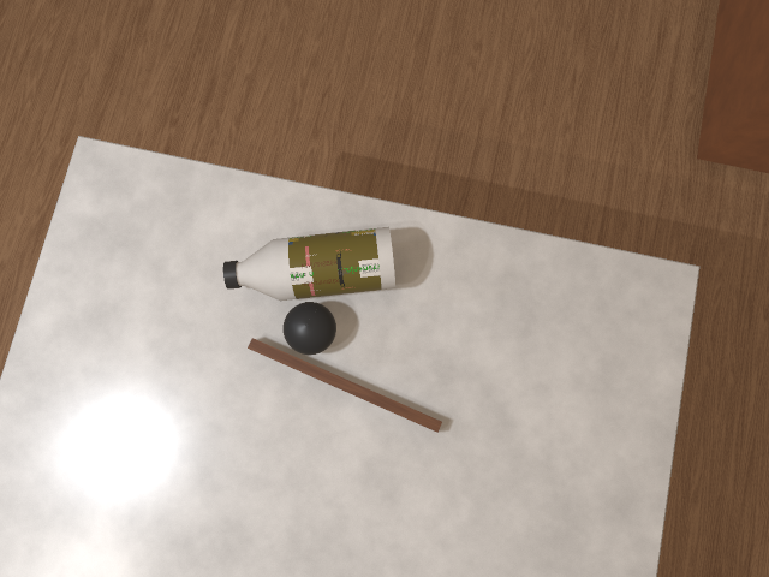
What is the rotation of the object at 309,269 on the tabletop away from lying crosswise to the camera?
about 6 degrees
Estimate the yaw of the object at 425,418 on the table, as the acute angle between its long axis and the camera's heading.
about 65 degrees
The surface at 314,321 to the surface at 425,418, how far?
about 6.2 inches
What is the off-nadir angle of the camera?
about 10 degrees
